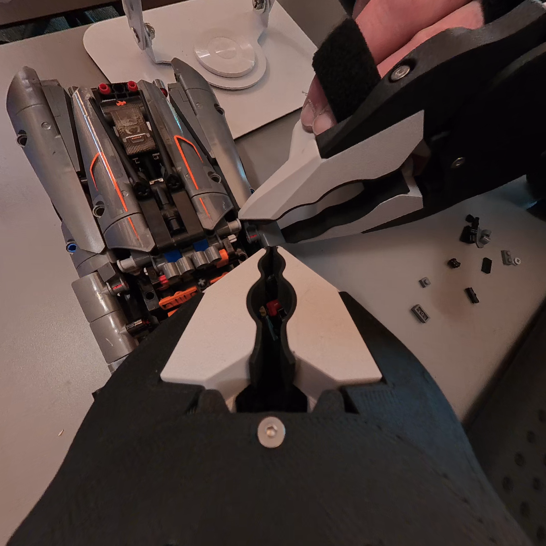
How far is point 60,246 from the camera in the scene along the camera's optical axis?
0.561ft

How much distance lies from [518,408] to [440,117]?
9.64 inches

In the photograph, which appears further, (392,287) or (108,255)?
(392,287)

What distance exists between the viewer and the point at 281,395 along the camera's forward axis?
5.25 inches

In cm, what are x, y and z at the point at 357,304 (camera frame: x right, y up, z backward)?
(3.3, -1.2, -8.9)

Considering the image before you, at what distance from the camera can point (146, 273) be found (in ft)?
0.415

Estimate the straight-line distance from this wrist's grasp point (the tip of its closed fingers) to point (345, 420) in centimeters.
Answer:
11.3

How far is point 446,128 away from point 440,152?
11 mm

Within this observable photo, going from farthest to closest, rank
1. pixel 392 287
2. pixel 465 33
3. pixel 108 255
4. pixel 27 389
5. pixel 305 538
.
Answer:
pixel 392 287, pixel 27 389, pixel 108 255, pixel 465 33, pixel 305 538

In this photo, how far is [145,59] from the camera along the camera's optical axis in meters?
0.222

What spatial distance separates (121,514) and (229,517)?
0.018 meters

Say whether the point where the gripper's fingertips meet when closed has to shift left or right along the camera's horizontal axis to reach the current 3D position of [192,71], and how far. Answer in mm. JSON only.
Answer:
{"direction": "left", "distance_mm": 55}

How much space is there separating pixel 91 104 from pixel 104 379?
0.169 m

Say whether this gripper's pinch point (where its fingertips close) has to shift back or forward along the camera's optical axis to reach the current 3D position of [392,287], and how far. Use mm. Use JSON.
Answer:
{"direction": "forward", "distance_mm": 68}

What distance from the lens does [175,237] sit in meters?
0.120

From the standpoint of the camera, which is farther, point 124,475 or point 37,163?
point 37,163

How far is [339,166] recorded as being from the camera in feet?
0.351

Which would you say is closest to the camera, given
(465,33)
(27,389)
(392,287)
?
(465,33)

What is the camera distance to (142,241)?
4.55 inches

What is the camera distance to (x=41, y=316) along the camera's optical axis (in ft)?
0.519

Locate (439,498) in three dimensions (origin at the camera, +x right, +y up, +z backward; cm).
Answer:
(2.9, -4.0, -4.1)

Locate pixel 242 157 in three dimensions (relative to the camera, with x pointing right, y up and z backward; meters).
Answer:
(-0.029, 0.112, -0.222)

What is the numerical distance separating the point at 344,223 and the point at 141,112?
140 millimetres

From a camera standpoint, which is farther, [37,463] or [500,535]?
[37,463]

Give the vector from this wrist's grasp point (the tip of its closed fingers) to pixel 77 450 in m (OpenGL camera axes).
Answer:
(-0.043, -0.054, 0.102)

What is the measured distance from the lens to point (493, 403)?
197 mm
